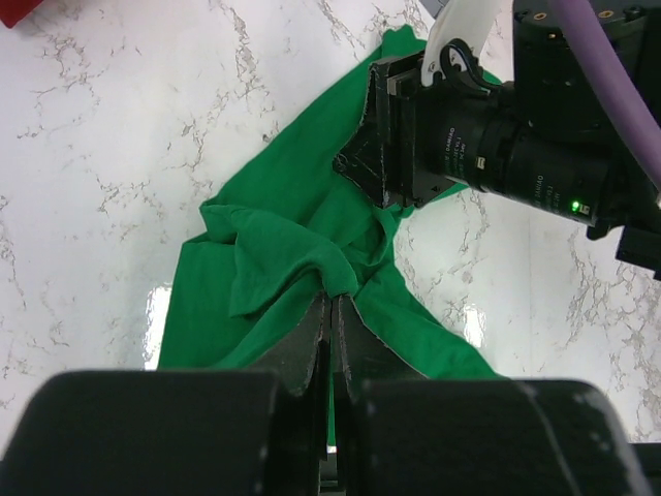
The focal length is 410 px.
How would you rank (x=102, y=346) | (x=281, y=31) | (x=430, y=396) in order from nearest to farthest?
(x=430, y=396) → (x=102, y=346) → (x=281, y=31)

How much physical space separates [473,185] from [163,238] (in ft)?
0.830

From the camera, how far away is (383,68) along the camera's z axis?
0.761ft

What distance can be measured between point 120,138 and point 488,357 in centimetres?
40.4

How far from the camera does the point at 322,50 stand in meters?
0.409

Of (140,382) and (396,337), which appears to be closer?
(140,382)

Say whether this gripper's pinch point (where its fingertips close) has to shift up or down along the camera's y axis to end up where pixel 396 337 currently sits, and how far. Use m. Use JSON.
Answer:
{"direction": "down", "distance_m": 0.057}

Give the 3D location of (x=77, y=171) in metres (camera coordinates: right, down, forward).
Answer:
(-0.215, -0.065, 0.333)

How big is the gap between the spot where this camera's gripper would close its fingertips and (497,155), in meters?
0.132

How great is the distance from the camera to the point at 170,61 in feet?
1.201

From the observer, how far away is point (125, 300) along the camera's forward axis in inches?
12.98

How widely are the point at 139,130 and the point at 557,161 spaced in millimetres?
325

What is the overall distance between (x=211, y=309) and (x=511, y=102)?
253 millimetres

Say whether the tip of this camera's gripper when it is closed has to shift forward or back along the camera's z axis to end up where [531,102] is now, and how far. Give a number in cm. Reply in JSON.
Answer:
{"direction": "forward", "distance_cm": 2.8}

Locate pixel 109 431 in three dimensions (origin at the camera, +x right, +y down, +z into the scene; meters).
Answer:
(-0.018, 0.014, 0.031)

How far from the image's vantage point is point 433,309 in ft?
1.322

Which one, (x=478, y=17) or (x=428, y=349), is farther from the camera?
(x=428, y=349)

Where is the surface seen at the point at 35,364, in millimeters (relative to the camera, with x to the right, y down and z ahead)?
(-231, 88, 307)

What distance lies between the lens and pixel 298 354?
3.43 inches

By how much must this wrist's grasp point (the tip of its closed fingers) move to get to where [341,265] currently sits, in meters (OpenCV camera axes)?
(0.004, -0.012, 0.021)

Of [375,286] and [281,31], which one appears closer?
[375,286]

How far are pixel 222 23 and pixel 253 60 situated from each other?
0.046 metres

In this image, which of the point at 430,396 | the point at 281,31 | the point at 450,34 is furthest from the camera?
the point at 281,31

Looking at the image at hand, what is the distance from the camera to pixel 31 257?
315 mm

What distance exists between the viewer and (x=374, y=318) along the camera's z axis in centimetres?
34.4

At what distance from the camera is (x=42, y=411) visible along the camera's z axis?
0.105 feet

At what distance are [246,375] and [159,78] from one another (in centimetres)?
39.6
